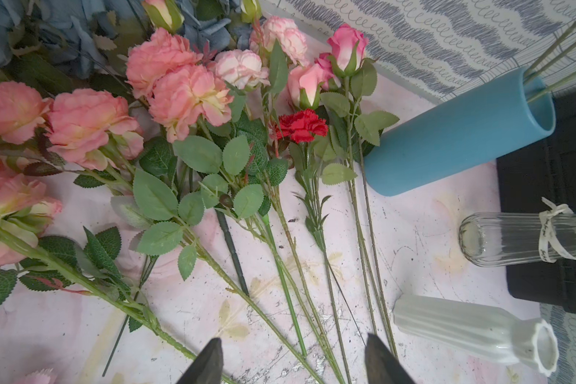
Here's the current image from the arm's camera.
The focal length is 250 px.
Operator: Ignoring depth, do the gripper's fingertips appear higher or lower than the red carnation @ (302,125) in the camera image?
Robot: lower
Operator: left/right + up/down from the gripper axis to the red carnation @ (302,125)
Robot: right by 1.0 cm, then up by 3.9 cm
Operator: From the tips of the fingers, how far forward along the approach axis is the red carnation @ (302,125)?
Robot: 25.9 cm
